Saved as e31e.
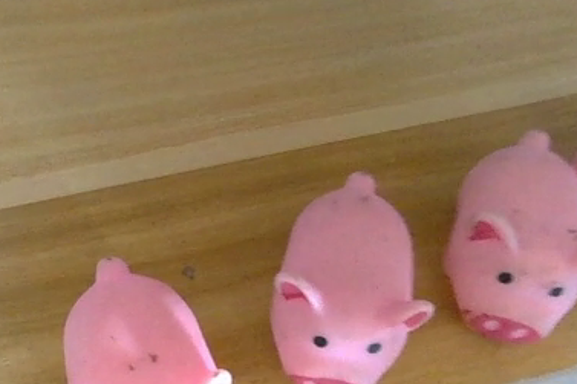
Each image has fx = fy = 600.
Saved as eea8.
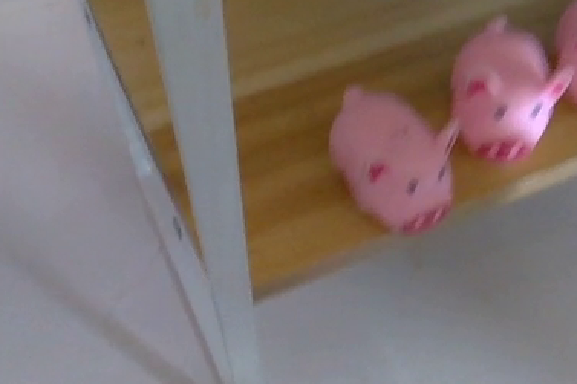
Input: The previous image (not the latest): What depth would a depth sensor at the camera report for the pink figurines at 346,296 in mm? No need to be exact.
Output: From the lens, the pink figurines at 346,296 is about 125 mm away.
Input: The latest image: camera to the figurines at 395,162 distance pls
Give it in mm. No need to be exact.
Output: The distance from the camera to the figurines at 395,162 is 179 mm.
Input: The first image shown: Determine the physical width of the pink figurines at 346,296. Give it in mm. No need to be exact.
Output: The width of the pink figurines at 346,296 is 37 mm.
